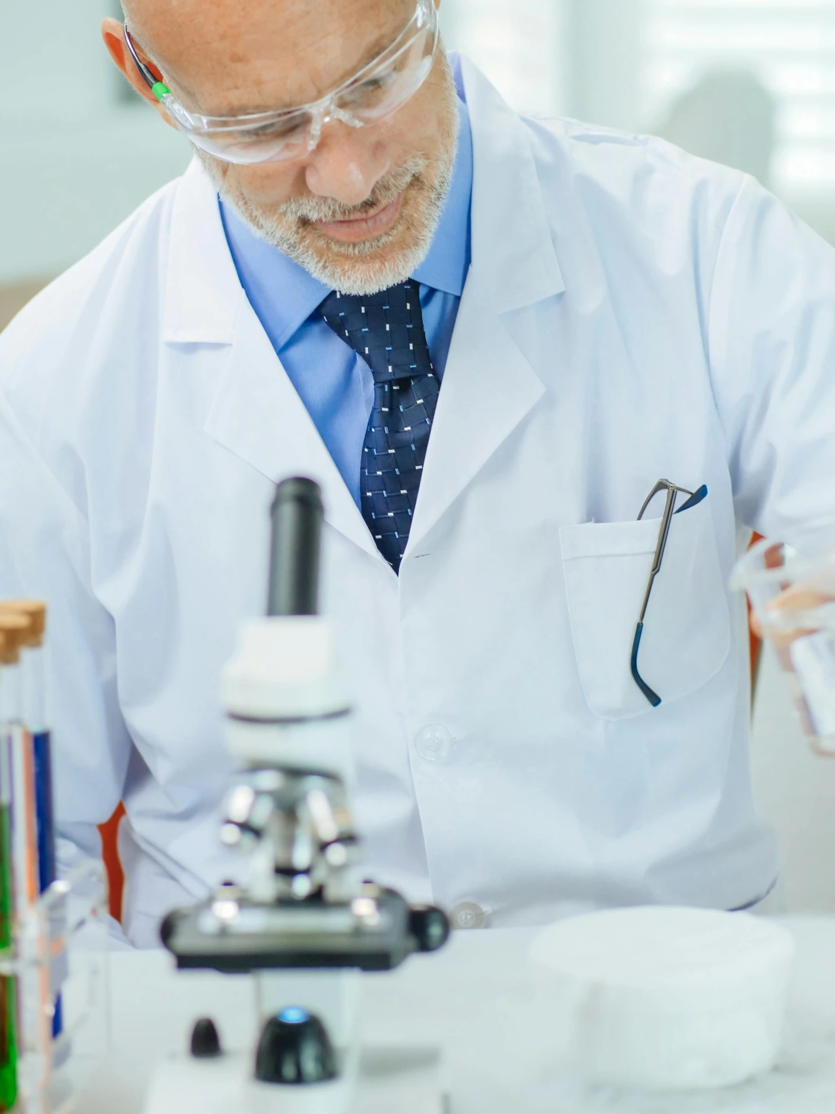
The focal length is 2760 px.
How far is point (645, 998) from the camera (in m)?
1.35
